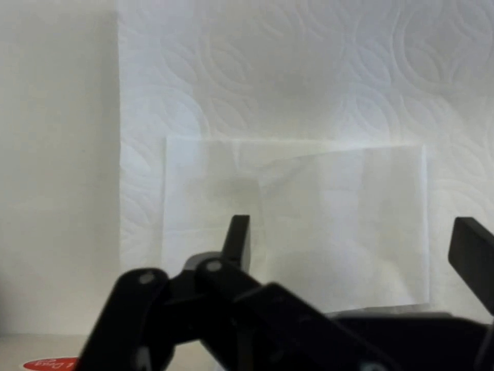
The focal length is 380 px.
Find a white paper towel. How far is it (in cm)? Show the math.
Pixel: (335, 202)
Edge pixels: (164, 221), (427, 231)
Size in the image = √((427 - 164)² + (231 - 221)²) = 263 px
Real size ≈ 14.5 cm
Distance = focal length × real size / size in the image = 380 × 14.5 / 263 = 21.0 cm
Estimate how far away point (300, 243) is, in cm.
20.9
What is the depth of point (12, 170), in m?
0.218
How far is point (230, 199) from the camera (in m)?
0.209
